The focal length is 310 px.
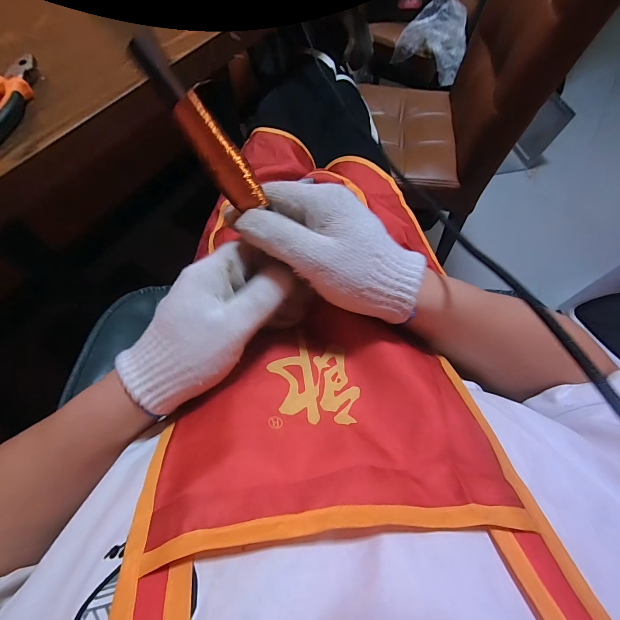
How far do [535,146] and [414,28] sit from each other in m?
0.801

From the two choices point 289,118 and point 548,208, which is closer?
point 289,118

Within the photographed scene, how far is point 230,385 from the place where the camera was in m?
0.231

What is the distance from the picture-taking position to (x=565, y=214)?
1435mm

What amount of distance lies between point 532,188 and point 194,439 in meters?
1.787

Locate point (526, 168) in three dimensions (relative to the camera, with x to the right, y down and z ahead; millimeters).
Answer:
(917, -591, 1369)

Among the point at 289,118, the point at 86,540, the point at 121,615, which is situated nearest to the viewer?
the point at 121,615

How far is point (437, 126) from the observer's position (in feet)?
2.813

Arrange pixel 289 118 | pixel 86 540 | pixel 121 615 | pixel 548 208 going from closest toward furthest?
pixel 121 615 → pixel 86 540 → pixel 289 118 → pixel 548 208

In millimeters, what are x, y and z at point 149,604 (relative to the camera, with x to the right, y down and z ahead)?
(-68, 124, 121)

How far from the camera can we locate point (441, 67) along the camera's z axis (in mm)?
1028

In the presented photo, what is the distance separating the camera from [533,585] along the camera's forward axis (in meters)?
0.129

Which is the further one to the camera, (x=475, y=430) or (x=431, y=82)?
(x=431, y=82)

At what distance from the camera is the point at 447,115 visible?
2.805 feet

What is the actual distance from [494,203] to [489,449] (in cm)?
171.8

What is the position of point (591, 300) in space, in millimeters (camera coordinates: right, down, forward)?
(835, -23, 928)

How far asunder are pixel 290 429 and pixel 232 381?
64mm

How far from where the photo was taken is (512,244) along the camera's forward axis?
63.25 inches

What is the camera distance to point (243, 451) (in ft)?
0.590

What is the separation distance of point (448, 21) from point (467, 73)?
34.7cm

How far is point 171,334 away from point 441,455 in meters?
0.187

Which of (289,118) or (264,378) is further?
(289,118)

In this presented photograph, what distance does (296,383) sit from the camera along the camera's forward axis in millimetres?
227
